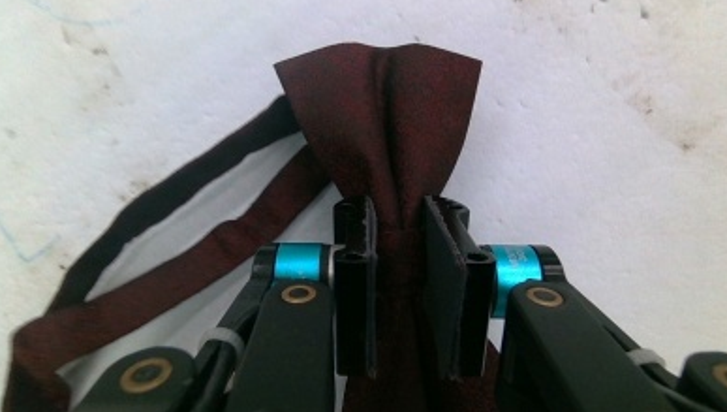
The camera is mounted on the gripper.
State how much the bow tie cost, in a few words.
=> can't tell from the photo
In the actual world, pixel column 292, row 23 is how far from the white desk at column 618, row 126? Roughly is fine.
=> They're about 11 centimeters apart.
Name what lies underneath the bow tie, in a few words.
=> a white, marked surface
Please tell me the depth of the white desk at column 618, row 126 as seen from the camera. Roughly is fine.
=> I'd say 13 centimeters.
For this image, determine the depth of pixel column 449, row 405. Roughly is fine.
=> 8 centimeters from the camera.
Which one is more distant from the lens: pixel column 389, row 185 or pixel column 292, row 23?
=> Pixel column 292, row 23 is more distant.
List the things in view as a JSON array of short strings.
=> ["bow tie", "robot gripper", "white surface"]
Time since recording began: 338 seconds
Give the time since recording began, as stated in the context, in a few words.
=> 338 seconds
